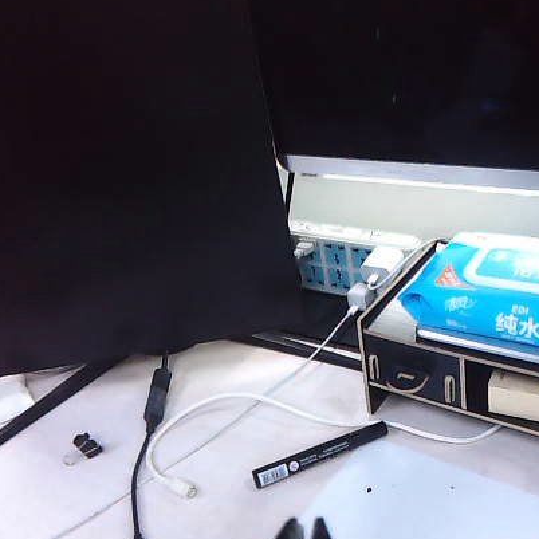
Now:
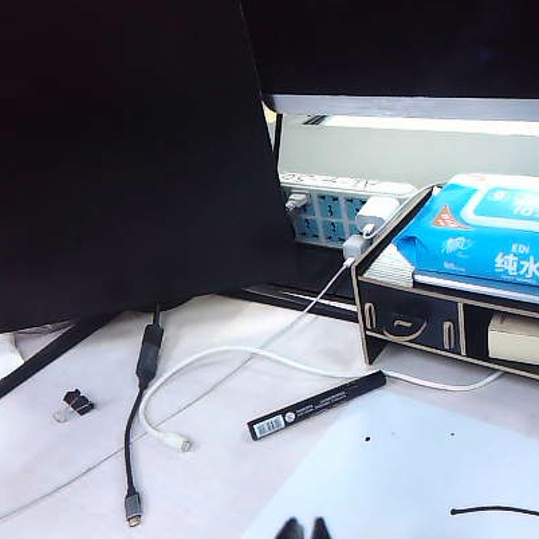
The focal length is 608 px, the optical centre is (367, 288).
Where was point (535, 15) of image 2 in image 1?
[535, 96]
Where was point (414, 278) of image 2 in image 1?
[418, 333]
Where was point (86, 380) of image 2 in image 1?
[95, 423]
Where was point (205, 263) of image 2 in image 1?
[215, 310]
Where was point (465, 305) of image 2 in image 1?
[466, 361]
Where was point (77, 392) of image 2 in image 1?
[86, 435]
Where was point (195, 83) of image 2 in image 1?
[213, 144]
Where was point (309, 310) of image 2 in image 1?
[313, 357]
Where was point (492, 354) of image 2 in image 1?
[492, 409]
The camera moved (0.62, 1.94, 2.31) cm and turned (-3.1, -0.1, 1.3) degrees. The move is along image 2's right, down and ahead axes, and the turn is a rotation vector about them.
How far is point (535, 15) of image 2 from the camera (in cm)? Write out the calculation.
In image 1: (535, 96)
Lens distortion: small
With the camera's turn undone = (535, 96) rotated by (3.1, 0.1, -1.3) degrees = (534, 55)
Parallax in y = 55 - 15 = 40 px
Pixels from centre = 55 - 288 = -233 px
Depth = (focal length × move down - pixels from centre × move ahead) / parallax = (608 × 1.94 - (-233) × 2.31) / 40 = (1179.52 - (-538.23)) / 40 = 1717.75 / 40 = 42.9 cm
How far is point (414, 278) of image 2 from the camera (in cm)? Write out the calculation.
In image 1: (418, 333)
Lens distortion: small
With the camera's turn undone = (418, 333) rotated by (3.1, 0.1, -1.3) degrees = (420, 299)
Parallax in y = 299 - 278 = 21 px
Pixels from centre = 299 - 288 = 11 px
Depth = (focal length × move down - pixels from centre × move ahead) / parallax = (608 × 1.94 - 11 × 2.31) / 21 = (1179.52 - 25.41) / 21 = 1154.11 / 21 = 55.0 cm
